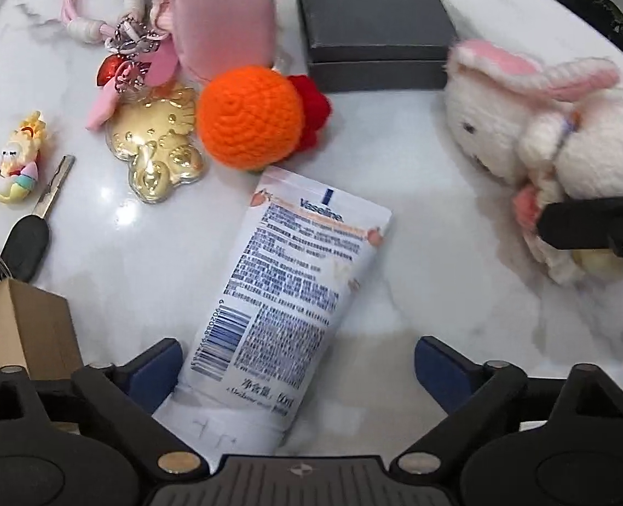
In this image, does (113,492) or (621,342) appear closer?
(113,492)

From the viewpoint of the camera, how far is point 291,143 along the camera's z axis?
0.500 feet

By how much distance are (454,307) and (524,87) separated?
3.60 inches

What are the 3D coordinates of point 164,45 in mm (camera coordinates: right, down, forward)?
(-80, -114, 193)

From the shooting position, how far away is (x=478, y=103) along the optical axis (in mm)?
142

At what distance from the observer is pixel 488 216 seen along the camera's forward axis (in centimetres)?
17.4

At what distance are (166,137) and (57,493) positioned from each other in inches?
6.34

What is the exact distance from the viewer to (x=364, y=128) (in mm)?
185

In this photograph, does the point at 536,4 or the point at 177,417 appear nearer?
the point at 177,417

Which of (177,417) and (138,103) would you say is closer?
(177,417)

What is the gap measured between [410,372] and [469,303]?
1.53 inches

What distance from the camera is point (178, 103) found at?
182mm

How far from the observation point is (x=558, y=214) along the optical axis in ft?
0.388

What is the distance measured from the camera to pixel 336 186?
0.176 meters

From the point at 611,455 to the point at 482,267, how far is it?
0.122 meters

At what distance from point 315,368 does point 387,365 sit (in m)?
0.029

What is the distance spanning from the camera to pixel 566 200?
12.1 centimetres

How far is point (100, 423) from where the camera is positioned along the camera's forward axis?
0.233 feet

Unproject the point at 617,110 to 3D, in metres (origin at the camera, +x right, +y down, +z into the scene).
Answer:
(0.100, -0.046, 0.099)

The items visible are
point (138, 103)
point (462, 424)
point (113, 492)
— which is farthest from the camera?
point (138, 103)

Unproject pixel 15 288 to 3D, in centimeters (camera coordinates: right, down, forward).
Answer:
(-10.9, 1.4, 12.2)

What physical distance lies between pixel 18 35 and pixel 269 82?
0.774 feet

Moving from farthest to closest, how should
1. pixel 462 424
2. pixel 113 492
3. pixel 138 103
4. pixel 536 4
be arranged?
1. pixel 536 4
2. pixel 138 103
3. pixel 462 424
4. pixel 113 492
